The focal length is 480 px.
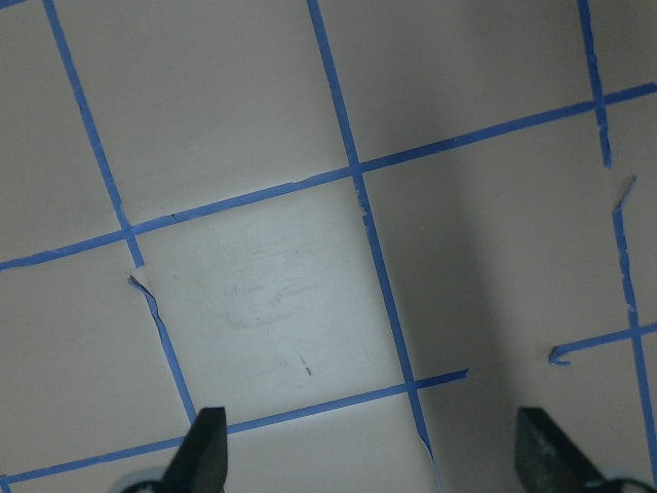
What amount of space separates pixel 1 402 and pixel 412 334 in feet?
1.521

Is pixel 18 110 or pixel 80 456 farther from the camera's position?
pixel 80 456

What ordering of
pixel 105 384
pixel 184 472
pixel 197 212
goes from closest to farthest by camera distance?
pixel 184 472, pixel 197 212, pixel 105 384

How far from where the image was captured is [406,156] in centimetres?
47.0

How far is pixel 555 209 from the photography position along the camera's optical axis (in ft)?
1.562

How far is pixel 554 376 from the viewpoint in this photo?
511mm

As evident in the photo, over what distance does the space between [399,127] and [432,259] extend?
0.136m

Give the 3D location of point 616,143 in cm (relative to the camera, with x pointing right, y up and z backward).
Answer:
(27.8, 10.2, -46.2)

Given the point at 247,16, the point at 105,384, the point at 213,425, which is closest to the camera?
the point at 213,425

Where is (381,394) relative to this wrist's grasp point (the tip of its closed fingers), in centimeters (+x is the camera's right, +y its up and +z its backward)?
(4.2, -10.2, -35.9)

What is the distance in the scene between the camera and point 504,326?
501 millimetres

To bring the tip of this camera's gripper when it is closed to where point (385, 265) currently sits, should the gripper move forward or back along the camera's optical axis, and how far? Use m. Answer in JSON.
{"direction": "forward", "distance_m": 0.331}

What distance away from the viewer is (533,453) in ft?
0.436

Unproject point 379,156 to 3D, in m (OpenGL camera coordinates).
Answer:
(0.047, 0.091, -0.470)

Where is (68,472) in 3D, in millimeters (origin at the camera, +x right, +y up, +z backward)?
(-304, -259, -547)

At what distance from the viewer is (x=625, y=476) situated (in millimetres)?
530

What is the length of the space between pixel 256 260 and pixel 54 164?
0.732 ft

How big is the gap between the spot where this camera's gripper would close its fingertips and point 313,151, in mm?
347

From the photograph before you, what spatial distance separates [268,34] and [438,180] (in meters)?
0.215

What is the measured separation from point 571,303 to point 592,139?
0.547ft

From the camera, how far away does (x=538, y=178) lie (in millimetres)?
471

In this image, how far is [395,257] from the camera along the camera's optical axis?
0.490m

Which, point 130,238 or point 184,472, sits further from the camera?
point 130,238

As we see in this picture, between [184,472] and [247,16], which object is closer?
[184,472]

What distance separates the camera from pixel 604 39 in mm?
444

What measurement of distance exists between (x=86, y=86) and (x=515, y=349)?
0.511 m

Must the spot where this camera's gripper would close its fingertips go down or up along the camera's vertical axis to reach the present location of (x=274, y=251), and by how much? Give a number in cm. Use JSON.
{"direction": "up", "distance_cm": 5.5}
